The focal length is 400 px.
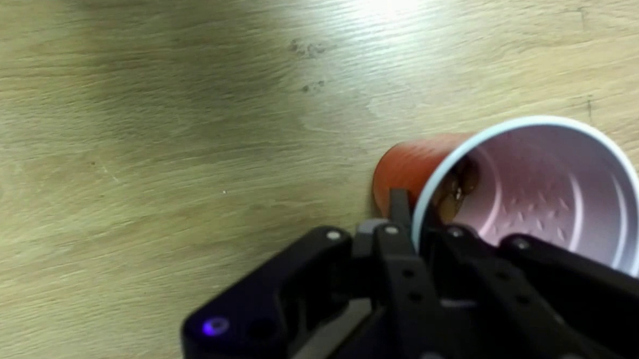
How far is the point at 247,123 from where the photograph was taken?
0.298 m

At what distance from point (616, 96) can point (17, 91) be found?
0.443m

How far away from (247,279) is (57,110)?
28.0 cm

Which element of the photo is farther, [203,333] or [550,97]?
[550,97]

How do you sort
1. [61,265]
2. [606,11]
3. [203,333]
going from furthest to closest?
[61,265], [606,11], [203,333]

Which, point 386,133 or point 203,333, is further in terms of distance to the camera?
point 386,133

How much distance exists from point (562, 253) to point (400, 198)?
0.058m

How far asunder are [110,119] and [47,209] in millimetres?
89

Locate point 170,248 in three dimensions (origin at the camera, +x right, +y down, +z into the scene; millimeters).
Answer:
(-118, 55, 315)

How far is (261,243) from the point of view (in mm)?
311

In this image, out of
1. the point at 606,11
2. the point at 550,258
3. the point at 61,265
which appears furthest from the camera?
the point at 61,265

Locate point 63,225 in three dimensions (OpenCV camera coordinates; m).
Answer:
(-0.202, 0.036, 0.316)

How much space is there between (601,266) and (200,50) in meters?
0.274

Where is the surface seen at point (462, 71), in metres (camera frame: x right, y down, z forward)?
(0.104, -0.078, 0.285)

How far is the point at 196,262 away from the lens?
316 millimetres

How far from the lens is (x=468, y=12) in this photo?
10.96 inches

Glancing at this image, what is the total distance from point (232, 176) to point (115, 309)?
148mm

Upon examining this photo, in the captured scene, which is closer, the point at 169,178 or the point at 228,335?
the point at 228,335

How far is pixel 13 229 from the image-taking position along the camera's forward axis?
318 mm

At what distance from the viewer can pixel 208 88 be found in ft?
0.968

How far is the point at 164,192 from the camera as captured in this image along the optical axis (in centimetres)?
30.8

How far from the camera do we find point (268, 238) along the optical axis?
1.017 ft

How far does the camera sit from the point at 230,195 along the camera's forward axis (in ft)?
1.005
